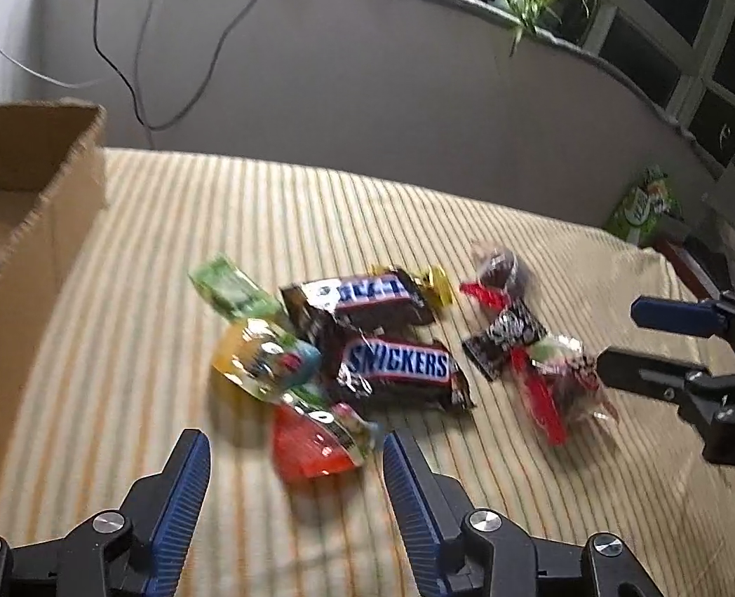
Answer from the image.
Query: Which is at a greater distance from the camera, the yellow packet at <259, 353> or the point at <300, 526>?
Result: yellow packet at <259, 353>
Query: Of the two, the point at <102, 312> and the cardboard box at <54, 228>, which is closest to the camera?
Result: cardboard box at <54, 228>
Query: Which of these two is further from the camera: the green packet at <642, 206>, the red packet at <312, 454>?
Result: green packet
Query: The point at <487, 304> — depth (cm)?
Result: 25.4
